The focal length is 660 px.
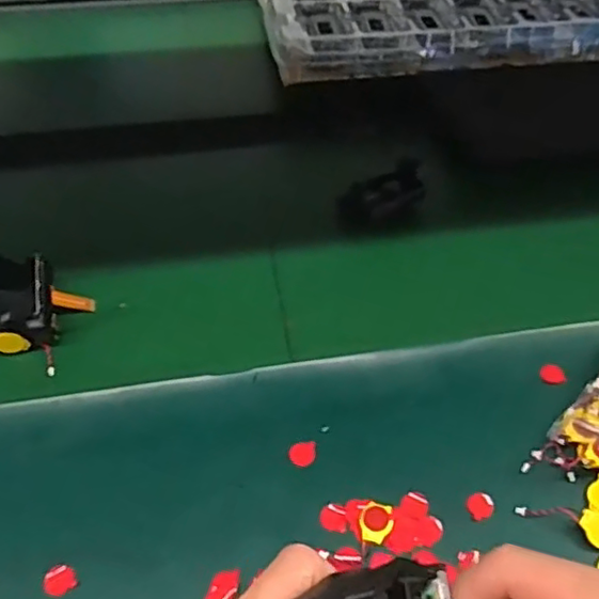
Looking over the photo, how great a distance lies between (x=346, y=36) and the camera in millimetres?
691

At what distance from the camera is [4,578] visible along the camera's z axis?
36.7 centimetres

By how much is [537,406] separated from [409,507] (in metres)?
0.119

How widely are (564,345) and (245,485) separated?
249 mm

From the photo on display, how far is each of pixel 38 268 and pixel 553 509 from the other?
39.4cm

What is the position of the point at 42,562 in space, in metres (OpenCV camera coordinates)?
(-0.145, 0.148, 0.373)

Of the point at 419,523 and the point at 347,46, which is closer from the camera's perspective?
the point at 419,523

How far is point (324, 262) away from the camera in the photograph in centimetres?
51.9

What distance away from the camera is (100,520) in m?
0.391

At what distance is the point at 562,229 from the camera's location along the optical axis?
530 millimetres

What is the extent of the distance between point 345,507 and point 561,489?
0.136 metres

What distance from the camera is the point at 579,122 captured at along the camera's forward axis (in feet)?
2.300

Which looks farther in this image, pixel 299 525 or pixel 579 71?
pixel 579 71

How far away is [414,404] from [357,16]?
1.587 feet

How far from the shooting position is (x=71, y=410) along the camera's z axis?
430mm

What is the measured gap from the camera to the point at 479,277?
1.649ft

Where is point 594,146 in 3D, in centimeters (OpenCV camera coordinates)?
(31.5, -16.2, 69.3)

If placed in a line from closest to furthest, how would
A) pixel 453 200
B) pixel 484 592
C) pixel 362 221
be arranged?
pixel 484 592 < pixel 362 221 < pixel 453 200

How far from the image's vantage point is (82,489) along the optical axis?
401 mm

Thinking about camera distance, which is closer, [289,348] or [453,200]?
[289,348]

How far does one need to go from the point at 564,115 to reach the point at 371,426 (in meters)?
0.459

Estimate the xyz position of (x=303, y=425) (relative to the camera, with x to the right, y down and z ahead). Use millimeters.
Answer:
(3, 84, 432)

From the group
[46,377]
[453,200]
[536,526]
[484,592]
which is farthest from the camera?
[453,200]
